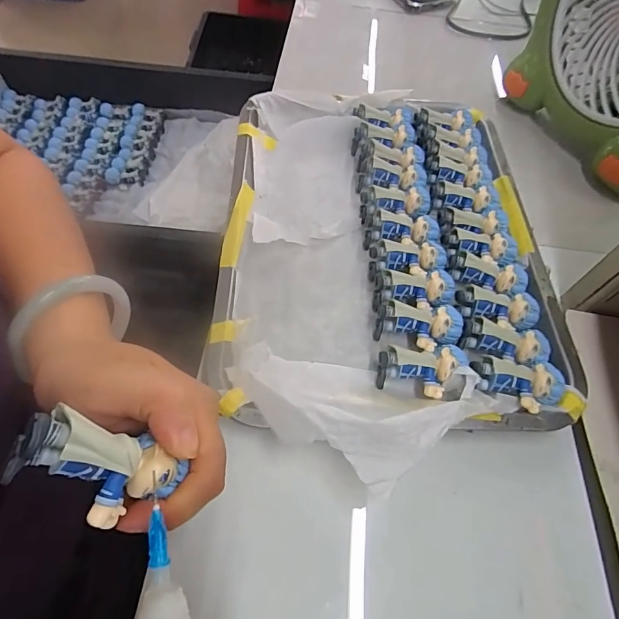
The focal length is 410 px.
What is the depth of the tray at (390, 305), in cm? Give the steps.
Opposite edges: (385, 91), (385, 489)
Physical size ≈ 32.4 cm
Size in pixels = 489 − 91 = 398 px
Distance = focal length × physical size / size in pixels = 410 × 32.4 / 398 = 33.4 cm
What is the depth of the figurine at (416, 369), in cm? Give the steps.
Opposite edges: (377, 363), (468, 368)
Physical size ≈ 6.2 cm
Size in pixels = √((468 − 377)² + (368 − 363)²) = 91 px
Distance = focal length × physical size / size in pixels = 410 × 6.2 / 91 = 27.9 cm
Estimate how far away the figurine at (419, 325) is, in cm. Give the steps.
Opposite edges: (375, 321), (463, 330)
Physical size ≈ 6.6 cm
Size in pixels = √((463 − 375)² + (330 − 321)²) = 88 px
Distance = focal length × physical size / size in pixels = 410 × 6.6 / 88 = 30.8 cm
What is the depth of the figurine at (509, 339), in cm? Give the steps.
Opposite edges: (463, 331), (551, 351)
Physical size ≈ 6.5 cm
Size in pixels = √((551 − 463)² + (351 − 331)²) = 90 px
Distance = focal length × physical size / size in pixels = 410 × 6.5 / 90 = 29.6 cm
